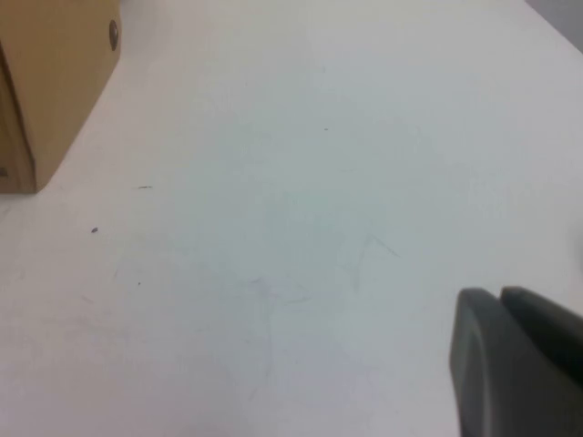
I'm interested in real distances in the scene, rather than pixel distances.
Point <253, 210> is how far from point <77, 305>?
11.8cm
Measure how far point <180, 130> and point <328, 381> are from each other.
23.3cm
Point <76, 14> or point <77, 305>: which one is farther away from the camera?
point <76, 14>
